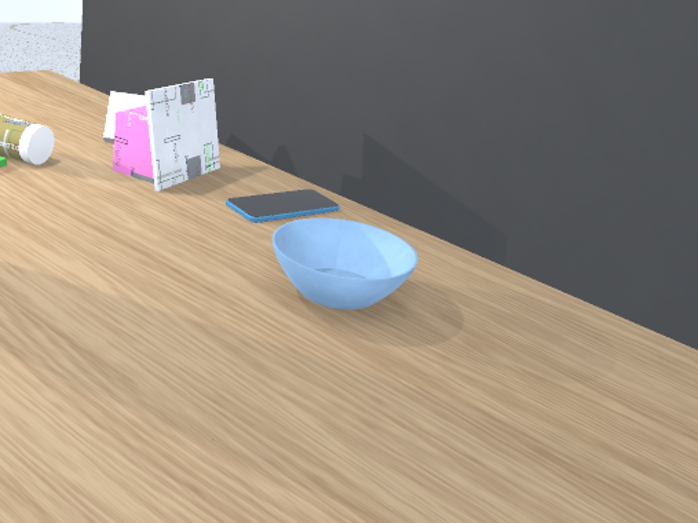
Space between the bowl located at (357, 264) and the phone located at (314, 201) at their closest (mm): 131 millimeters
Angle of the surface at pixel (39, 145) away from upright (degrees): 0 degrees
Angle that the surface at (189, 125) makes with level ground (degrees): 78 degrees
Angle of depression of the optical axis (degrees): 24 degrees
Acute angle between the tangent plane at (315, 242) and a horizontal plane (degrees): 56 degrees
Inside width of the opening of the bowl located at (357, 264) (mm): 168 millimeters
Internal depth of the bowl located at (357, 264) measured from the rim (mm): 53 millimeters
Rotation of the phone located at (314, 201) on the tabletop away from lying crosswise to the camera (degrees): 39 degrees
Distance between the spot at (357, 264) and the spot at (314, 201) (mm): 225 millimeters
